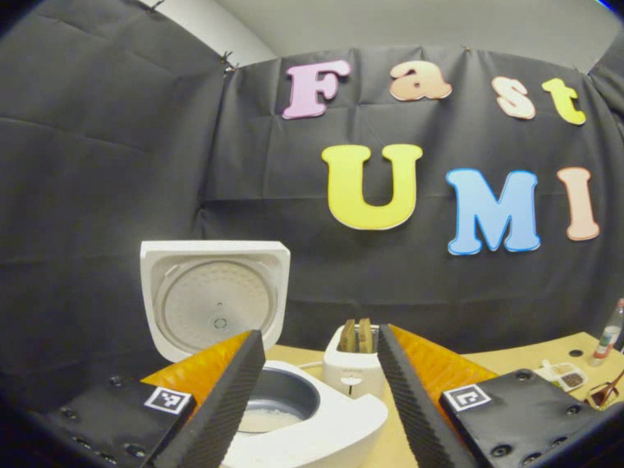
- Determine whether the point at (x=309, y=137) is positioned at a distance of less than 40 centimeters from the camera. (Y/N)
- N
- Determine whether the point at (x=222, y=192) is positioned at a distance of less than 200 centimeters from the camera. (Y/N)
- Y
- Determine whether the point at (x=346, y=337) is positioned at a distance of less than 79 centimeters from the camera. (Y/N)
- Y
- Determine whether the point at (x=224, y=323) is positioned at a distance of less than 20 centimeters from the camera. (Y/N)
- N
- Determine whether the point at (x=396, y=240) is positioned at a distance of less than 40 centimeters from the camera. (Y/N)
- N
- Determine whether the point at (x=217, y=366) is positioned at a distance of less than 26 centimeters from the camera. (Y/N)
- Y
